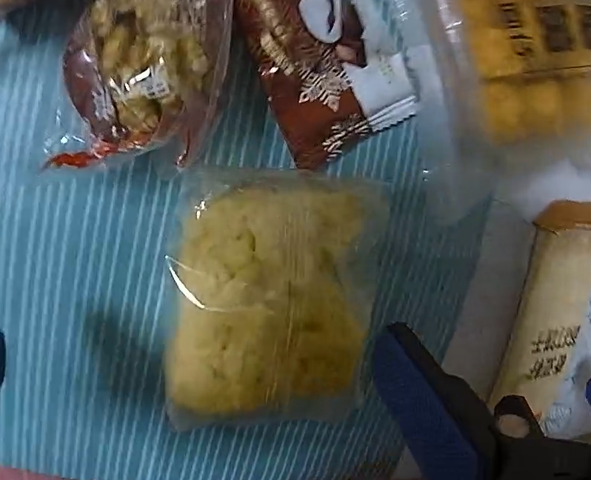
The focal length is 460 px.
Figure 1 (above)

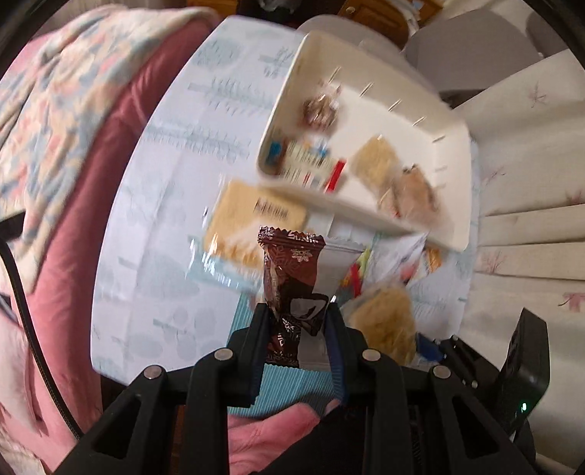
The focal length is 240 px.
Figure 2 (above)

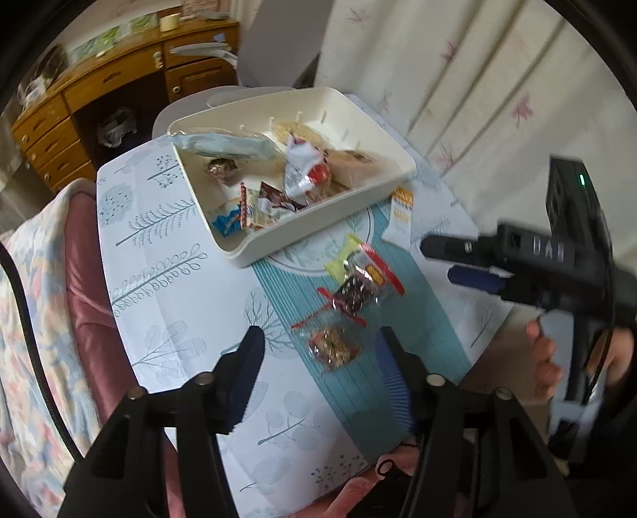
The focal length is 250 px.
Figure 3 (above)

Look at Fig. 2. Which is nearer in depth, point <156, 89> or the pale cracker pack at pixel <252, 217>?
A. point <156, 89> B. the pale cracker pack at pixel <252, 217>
B
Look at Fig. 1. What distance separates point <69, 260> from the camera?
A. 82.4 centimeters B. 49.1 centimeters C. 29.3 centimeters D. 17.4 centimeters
D
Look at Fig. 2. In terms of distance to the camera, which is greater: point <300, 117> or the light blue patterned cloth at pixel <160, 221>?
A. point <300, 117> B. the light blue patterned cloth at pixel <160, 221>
A
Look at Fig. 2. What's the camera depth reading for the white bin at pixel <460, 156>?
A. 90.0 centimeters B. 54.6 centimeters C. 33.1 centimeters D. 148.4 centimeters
C
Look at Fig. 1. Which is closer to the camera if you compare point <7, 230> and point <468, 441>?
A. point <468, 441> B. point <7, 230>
A
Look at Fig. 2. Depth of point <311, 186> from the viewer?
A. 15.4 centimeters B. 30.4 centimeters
B
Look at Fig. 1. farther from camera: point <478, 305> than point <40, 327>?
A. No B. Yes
B
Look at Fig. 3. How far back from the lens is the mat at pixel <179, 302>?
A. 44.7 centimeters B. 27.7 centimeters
B
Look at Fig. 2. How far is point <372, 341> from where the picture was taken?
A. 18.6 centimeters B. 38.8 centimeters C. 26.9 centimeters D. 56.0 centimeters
A
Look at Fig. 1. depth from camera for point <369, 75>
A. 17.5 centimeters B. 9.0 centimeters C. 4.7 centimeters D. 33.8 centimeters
A
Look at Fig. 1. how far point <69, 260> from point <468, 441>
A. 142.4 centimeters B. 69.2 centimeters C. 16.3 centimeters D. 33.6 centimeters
C
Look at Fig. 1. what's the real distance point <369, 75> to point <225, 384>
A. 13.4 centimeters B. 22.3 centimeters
A
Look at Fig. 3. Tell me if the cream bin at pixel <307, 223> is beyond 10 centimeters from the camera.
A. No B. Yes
B
